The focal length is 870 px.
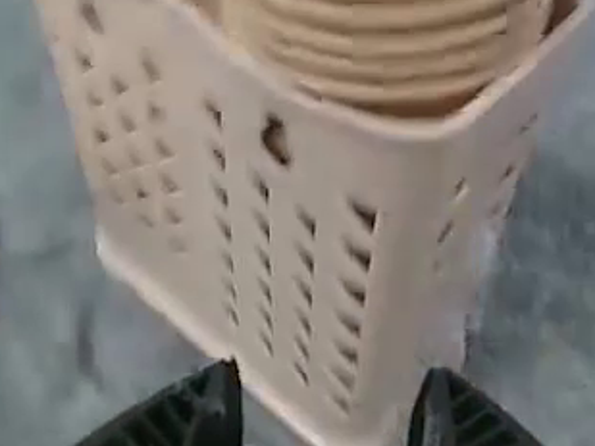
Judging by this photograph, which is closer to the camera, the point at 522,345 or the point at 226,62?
the point at 226,62

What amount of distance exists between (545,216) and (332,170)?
0.181 meters

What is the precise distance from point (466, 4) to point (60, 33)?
0.401 feet

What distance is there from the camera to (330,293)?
0.226m

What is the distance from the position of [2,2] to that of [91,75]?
21.4 cm

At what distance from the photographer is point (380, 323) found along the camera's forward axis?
222 mm

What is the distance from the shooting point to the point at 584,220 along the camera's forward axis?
1.124 ft

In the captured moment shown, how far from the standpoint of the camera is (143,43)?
21.4 cm

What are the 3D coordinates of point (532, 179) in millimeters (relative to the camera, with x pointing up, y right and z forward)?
(18, 95, 355)

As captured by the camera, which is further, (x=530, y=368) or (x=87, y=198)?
(x=87, y=198)

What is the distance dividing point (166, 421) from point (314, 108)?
8.4cm

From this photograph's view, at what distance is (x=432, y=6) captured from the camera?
17.7cm

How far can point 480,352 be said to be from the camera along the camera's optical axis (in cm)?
30.9

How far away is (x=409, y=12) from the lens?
0.582ft

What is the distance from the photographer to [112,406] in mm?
296

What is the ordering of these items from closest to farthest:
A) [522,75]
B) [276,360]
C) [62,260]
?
[522,75] → [276,360] → [62,260]

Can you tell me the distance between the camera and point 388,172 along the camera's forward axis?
0.586 feet

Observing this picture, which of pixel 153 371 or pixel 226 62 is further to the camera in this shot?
pixel 153 371

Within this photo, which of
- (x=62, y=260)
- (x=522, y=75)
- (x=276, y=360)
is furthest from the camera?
(x=62, y=260)

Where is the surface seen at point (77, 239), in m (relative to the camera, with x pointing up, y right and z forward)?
(-0.006, -0.086, 0.339)

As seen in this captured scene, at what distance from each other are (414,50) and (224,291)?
4.75 inches

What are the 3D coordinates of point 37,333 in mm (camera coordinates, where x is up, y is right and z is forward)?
(-40, -93, 313)

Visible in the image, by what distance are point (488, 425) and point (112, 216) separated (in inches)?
8.79
